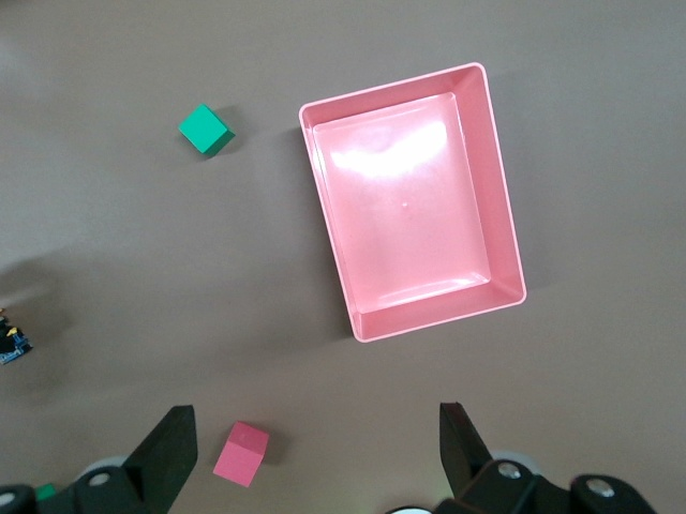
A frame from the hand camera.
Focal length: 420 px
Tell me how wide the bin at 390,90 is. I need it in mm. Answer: 262
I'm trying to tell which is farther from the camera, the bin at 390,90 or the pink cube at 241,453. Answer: pink cube
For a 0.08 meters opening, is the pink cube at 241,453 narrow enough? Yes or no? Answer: yes
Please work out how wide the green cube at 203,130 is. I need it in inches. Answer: 2.4
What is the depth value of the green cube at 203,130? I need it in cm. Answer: 56.8
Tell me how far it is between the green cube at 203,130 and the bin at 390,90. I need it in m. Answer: 0.259
